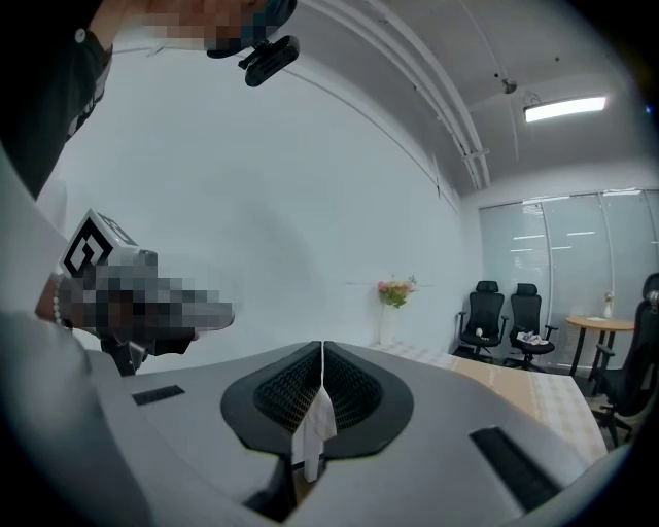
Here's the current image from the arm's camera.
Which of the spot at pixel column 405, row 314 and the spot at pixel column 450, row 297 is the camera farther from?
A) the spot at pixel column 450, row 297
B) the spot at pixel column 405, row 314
A) the spot at pixel column 450, row 297

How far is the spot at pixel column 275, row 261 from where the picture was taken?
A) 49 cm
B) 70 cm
A) 49 cm

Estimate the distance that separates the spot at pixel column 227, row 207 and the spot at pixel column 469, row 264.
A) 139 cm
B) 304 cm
B) 304 cm

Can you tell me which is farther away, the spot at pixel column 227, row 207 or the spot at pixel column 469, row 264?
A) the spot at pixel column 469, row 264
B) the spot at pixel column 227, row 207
A) the spot at pixel column 469, row 264

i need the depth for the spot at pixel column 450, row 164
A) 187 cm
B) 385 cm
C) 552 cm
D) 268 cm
A) 187 cm

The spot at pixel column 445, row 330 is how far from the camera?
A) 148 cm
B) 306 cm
A) 148 cm

